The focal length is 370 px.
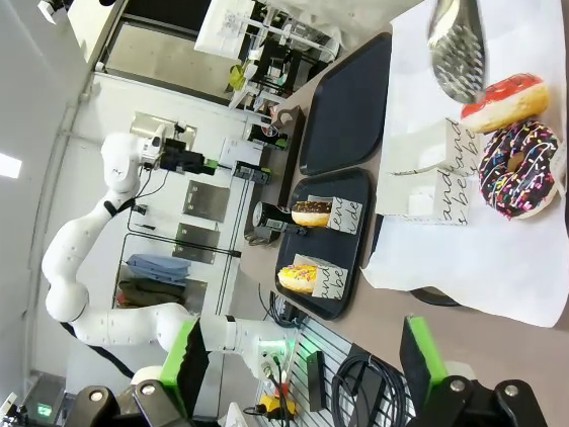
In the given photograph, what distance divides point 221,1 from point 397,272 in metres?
3.330

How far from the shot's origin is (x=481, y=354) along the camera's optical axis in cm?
31.4

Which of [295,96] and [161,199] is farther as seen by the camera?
[161,199]

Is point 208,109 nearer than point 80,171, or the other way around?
point 80,171

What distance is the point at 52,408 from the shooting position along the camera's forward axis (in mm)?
3075

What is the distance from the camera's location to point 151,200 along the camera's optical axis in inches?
158.01

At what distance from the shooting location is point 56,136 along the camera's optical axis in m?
3.339

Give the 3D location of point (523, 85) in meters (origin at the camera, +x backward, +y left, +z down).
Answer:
(-0.263, -0.211, -0.116)

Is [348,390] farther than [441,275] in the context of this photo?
Yes

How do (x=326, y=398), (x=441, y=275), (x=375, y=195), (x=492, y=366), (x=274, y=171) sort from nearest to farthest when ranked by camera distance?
(x=492, y=366)
(x=441, y=275)
(x=375, y=195)
(x=326, y=398)
(x=274, y=171)

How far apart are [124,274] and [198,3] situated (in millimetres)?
3358

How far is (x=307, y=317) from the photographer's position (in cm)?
100.6

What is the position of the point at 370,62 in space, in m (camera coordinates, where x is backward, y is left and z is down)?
(-0.682, -0.170, -0.305)

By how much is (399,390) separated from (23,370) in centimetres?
444.2

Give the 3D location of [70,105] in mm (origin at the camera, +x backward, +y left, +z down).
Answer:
(-3487, 2385, -1213)

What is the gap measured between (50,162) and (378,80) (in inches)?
152.96

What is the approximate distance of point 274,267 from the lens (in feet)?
3.023

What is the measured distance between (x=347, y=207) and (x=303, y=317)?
1.741 feet

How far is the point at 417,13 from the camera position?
1.607 ft

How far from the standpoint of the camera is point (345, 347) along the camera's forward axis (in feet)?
2.624

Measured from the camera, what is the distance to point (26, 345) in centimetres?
331.7

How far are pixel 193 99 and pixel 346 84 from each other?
12.112ft

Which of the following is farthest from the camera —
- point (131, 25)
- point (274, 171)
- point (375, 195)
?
point (131, 25)
